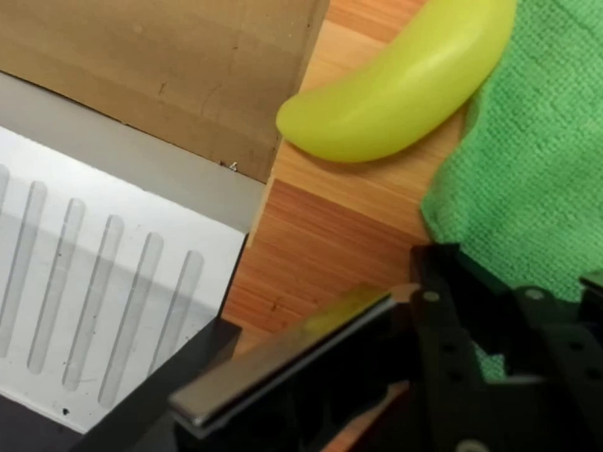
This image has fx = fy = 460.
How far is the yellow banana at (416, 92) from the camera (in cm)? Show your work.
True size ≈ 3.0 cm
Opposite edges: (385, 47), (440, 125)
Apparent size = √((440 - 385)² + (125 - 47)²) = 95 px
Depth = focal length · true size / apparent size = 460 · 3.0 / 95 = 14.5 cm
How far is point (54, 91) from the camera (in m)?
0.302
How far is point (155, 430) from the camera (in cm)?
8.1
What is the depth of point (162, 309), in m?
0.195
